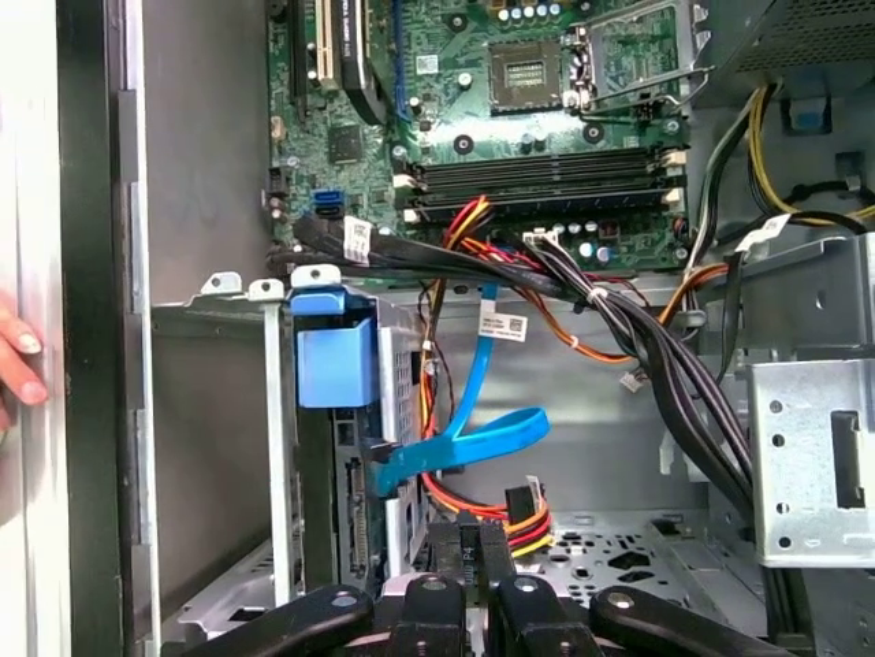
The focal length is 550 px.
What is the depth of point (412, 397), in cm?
23.8
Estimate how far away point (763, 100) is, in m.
0.28
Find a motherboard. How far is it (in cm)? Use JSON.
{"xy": [414, 108], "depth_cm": 31.8}
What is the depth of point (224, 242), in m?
0.28
